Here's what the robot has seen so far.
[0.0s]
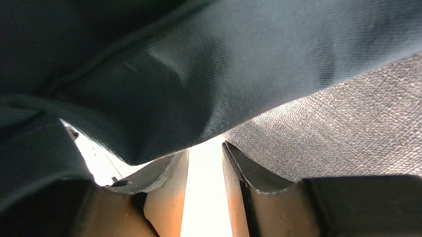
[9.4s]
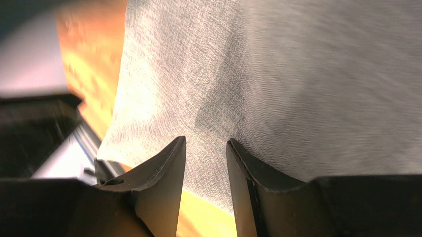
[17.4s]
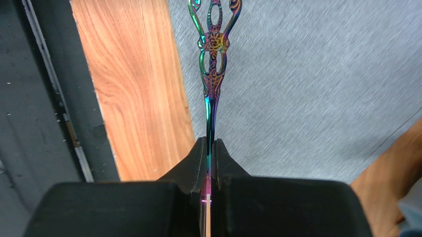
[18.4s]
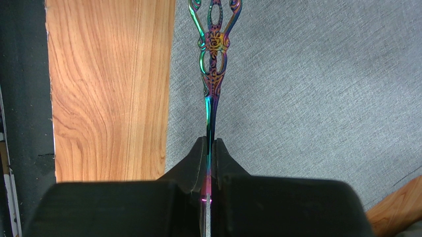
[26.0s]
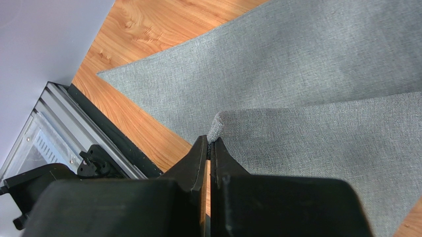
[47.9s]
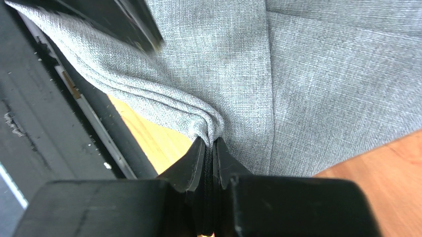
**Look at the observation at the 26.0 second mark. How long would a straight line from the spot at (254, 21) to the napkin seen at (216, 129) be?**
22.4 centimeters

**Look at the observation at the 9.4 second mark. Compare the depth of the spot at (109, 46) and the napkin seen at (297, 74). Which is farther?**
the spot at (109, 46)

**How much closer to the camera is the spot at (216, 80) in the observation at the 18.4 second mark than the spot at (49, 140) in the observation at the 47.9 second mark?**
7.8 centimeters

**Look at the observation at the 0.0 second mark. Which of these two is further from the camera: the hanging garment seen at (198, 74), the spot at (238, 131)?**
the spot at (238, 131)

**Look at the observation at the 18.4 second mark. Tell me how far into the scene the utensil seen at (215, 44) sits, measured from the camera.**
11.7 centimeters

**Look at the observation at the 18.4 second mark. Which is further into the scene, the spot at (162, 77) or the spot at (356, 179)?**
the spot at (356, 179)

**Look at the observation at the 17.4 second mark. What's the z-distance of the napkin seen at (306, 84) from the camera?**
20.8 centimeters

